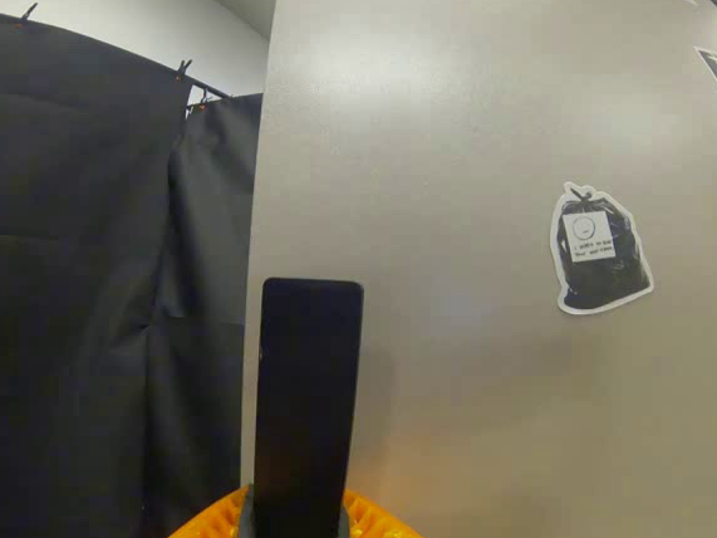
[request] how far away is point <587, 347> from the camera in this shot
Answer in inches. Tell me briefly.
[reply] The camera sees point <587, 347> at a depth of 5.3 in.
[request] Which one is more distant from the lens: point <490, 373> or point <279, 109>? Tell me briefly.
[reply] Comparing point <490, 373> with point <279, 109>, the object at greater depth is point <279, 109>.
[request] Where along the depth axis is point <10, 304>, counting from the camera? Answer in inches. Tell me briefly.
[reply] Point <10, 304> appears at a camera distance of 15.2 in.
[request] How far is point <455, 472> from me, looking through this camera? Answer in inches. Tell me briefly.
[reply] From where the picture was taken, point <455, 472> is about 5.5 in away.
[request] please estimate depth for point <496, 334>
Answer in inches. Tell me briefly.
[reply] Seen from the camera, point <496, 334> lies at a depth of 5.7 in.
